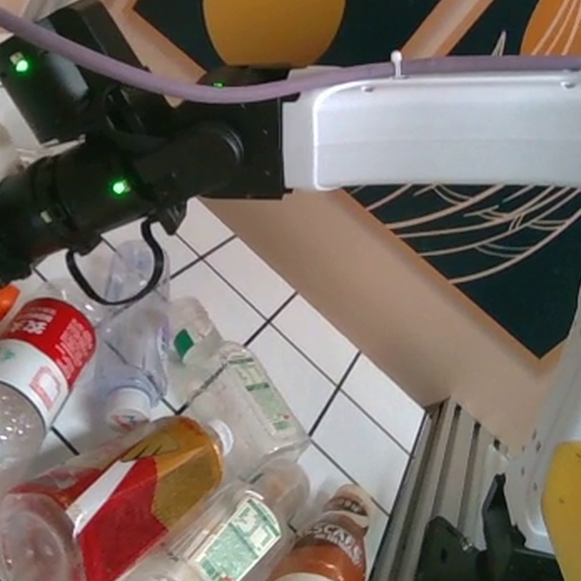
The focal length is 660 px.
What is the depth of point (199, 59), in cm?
83.5
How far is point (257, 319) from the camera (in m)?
0.701
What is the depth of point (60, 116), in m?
0.357
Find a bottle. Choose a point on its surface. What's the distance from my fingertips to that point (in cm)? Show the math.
Where the fingertips would meet: pixel (220, 472), depth ~ 9.4 cm
Bottle: pixel (74, 528), depth ~ 33.6 cm
Ahead = object depth - fingertip depth = 33.6 - 9.4 = 24.2 cm
Right of the fingertips ~ -7.1 cm
Down from the fingertips ~ 11.7 cm
Straight-line distance = sqrt(ahead**2 + right**2 + down**2) = sqrt(24.2**2 + (-7.1)**2 + 11.7**2) = 27.8 cm
